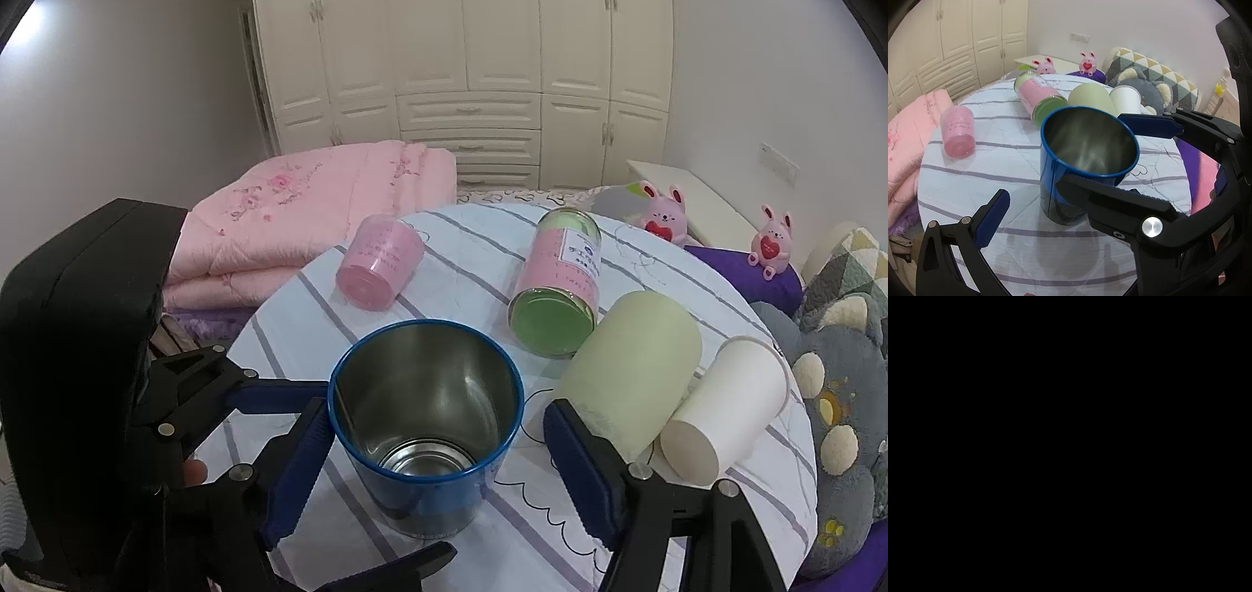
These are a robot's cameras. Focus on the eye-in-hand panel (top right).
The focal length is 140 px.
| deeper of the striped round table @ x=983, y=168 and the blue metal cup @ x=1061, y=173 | the striped round table |
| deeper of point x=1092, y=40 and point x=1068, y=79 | point x=1092, y=40 |
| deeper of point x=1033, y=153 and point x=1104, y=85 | point x=1104, y=85 |
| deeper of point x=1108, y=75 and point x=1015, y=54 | point x=1015, y=54 |
